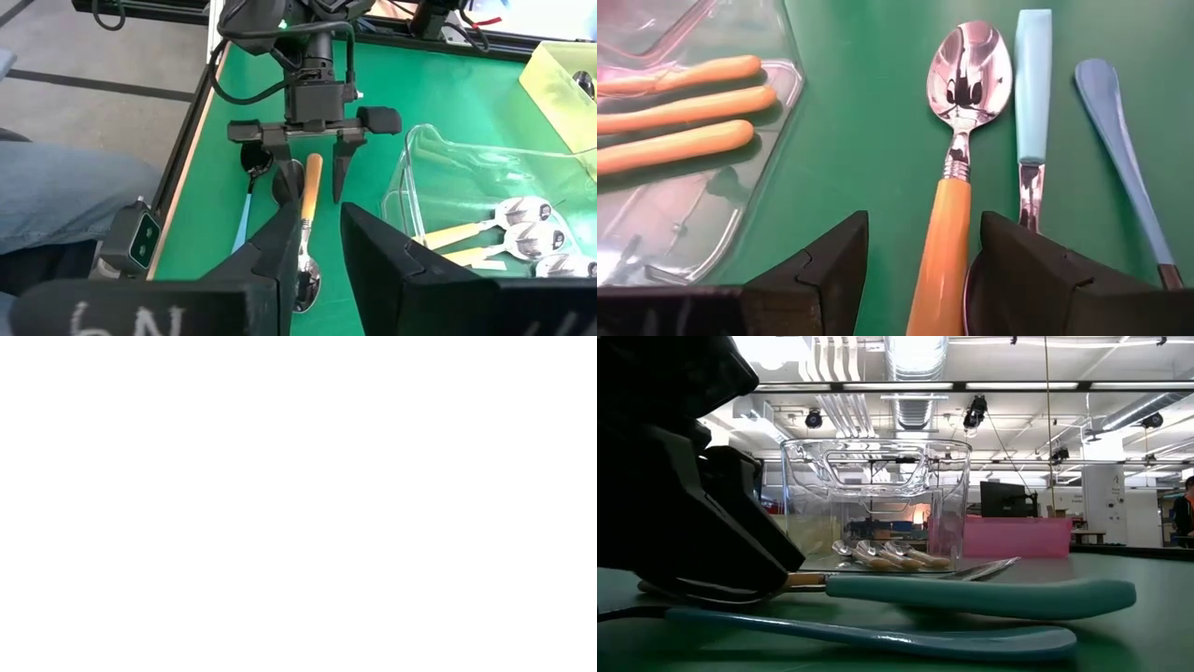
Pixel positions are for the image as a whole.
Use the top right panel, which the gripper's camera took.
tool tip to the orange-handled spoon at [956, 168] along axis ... 17 mm
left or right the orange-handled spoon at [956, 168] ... Right
